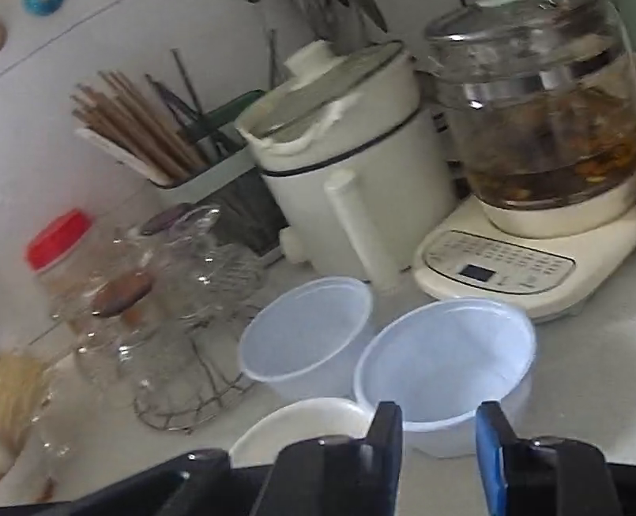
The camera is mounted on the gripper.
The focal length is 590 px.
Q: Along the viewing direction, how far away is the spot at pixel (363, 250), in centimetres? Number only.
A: 46.9
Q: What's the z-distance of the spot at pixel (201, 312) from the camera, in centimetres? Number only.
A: 48.9
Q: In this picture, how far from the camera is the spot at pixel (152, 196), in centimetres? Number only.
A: 64.3
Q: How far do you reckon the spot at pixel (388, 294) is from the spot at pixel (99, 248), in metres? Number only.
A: 0.339
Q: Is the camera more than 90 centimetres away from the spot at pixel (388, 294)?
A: No
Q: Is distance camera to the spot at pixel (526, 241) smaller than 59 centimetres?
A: Yes
